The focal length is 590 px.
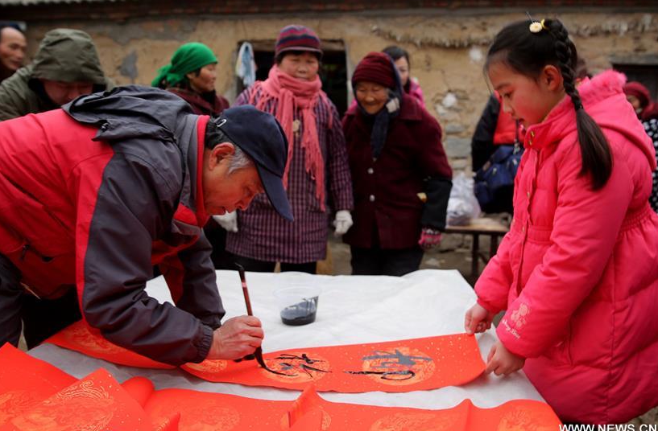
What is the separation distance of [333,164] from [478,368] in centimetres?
164

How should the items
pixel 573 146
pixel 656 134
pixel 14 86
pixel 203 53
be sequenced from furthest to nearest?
pixel 656 134 > pixel 203 53 > pixel 14 86 > pixel 573 146

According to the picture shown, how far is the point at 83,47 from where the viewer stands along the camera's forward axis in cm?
254

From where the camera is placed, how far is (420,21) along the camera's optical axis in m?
6.26

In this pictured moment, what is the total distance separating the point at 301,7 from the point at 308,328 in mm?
5170

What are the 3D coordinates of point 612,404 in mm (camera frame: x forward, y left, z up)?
(1427, -681, -454)

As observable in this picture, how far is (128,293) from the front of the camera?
1349mm

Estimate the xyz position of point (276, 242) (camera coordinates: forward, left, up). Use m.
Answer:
(2.83, 0.25, -0.13)

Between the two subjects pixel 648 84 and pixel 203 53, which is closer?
pixel 203 53

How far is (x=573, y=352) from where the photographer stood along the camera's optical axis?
4.78 feet

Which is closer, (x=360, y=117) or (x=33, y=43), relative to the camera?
(x=360, y=117)

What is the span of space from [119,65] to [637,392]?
252 inches

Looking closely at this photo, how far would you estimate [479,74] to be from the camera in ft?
20.6

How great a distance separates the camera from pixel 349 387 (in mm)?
1492

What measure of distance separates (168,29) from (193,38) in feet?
0.96

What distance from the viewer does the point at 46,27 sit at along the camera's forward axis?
22.0ft

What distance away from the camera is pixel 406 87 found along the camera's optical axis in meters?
4.09

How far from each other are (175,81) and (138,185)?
6.70ft

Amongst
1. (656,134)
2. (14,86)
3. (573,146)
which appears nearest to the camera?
(573,146)

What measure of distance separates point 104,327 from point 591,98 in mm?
1291

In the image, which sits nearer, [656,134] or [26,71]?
[26,71]

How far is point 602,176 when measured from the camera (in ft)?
4.30

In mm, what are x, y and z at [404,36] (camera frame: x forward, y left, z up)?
(6257, -804, 1906)
